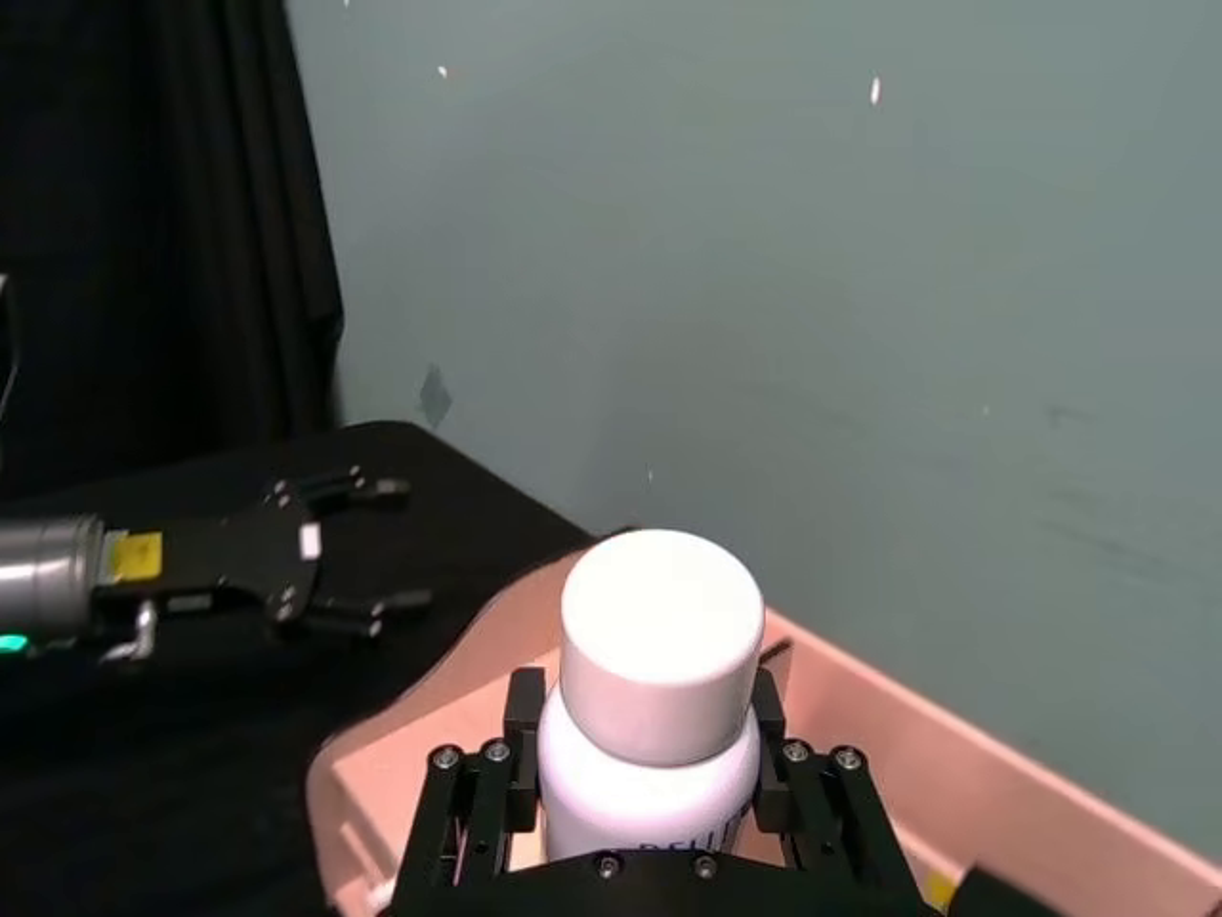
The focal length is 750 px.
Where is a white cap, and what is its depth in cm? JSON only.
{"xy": [659, 606], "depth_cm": 12.6}
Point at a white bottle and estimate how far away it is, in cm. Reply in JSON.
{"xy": [646, 726], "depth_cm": 11.8}
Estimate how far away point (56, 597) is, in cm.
32.4
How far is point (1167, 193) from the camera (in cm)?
31.5
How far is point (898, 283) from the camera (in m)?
0.412
